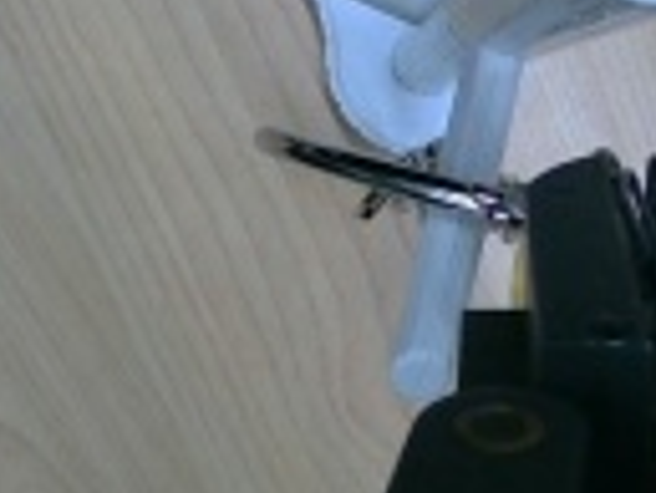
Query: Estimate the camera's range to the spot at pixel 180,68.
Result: ~33.4 centimeters
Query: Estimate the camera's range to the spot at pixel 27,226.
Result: ~33.9 centimeters
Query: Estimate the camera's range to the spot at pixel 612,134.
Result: ~33.3 centimeters
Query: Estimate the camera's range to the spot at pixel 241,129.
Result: ~33.5 centimeters
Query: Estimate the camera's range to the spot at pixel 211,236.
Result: ~33.9 centimeters
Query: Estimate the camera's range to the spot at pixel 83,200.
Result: ~33.8 centimeters
